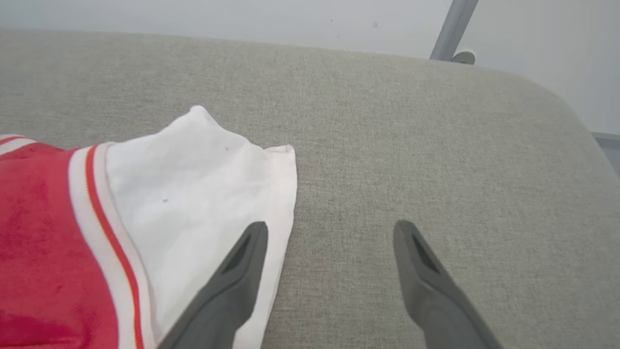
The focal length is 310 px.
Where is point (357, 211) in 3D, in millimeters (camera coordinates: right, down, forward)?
(31, 25, 204)

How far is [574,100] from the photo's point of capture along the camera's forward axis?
61.6cm

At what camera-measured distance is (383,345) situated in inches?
6.37

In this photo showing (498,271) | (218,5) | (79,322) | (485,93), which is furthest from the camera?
(218,5)

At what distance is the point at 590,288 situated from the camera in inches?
7.60

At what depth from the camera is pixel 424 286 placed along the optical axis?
7.9 cm

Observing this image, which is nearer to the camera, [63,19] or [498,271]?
[498,271]

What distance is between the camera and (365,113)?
0.265m

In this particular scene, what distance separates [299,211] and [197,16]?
377mm

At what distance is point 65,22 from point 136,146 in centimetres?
43.1

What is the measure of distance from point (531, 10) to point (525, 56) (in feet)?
0.289

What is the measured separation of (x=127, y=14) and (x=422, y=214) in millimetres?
474

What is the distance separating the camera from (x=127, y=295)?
14.6 centimetres

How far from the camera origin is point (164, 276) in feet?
0.511

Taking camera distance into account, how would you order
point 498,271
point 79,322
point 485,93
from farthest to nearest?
point 485,93, point 498,271, point 79,322

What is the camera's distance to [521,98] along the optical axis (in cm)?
31.8

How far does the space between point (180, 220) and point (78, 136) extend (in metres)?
0.122

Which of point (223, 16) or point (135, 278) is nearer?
point (135, 278)

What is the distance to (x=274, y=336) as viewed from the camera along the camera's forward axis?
0.528 ft

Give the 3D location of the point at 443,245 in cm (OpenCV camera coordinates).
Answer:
(8.6, 4.5, 19.6)

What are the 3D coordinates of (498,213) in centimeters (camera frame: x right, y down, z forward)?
(13.5, 2.8, 21.7)

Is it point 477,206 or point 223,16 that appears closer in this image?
point 477,206

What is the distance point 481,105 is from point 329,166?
0.595 ft
